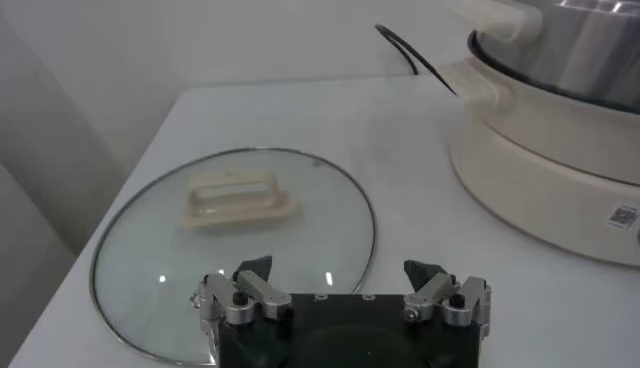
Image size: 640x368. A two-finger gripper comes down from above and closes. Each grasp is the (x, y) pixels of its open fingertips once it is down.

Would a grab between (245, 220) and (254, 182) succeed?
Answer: Yes

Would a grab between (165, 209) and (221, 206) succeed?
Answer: No

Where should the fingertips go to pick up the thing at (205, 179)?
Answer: [[254, 223], [282, 179]]

